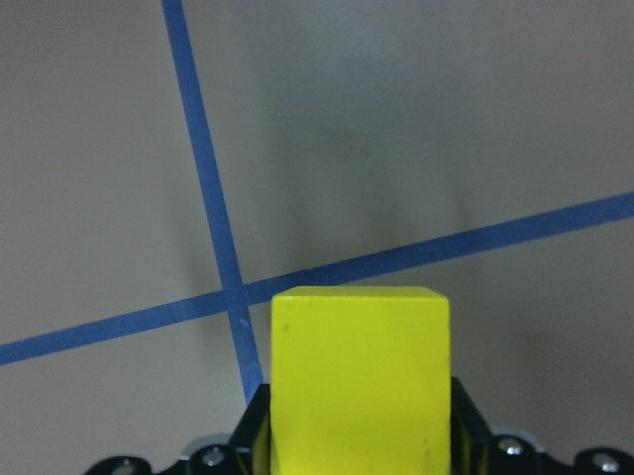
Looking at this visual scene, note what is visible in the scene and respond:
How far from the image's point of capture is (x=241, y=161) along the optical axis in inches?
8.38

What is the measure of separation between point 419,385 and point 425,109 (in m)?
0.12

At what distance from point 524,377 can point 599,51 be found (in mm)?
138

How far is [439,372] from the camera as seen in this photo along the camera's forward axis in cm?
13.2

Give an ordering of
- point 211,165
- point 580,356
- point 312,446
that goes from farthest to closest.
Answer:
point 211,165 > point 580,356 > point 312,446

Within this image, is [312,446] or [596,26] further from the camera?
[596,26]

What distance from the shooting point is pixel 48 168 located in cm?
22.9

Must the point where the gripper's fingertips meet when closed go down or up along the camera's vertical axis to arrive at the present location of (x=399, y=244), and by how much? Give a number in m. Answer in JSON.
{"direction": "up", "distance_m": 0.055}

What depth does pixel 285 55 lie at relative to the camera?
212 millimetres

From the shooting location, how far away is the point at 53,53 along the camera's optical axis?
23.2 cm

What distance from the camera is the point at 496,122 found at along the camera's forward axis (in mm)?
195

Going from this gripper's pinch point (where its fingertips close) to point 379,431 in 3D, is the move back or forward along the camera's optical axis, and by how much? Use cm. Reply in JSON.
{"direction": "back", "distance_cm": 3.0}

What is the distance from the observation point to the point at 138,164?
221 mm

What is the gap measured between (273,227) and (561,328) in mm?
128

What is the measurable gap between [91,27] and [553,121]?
22.3cm

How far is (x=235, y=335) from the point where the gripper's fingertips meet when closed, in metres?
0.07

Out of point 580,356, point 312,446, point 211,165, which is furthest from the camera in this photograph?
point 211,165

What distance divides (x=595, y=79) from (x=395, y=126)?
0.274ft

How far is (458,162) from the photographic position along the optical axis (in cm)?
19.7

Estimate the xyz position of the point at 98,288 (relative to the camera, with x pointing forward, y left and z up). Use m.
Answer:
(0.221, 0.106, -0.024)

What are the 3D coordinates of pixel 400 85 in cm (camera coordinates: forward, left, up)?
(20.3, -3.6, 6.8)

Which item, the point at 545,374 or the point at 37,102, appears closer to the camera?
the point at 545,374

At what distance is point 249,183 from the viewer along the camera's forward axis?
212mm

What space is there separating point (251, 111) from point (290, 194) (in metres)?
0.04

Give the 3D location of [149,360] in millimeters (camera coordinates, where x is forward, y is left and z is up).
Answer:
(215, 80, -57)

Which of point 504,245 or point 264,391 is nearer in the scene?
point 264,391

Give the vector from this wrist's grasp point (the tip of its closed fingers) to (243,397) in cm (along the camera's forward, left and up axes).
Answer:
(4.7, 4.7, -1.4)
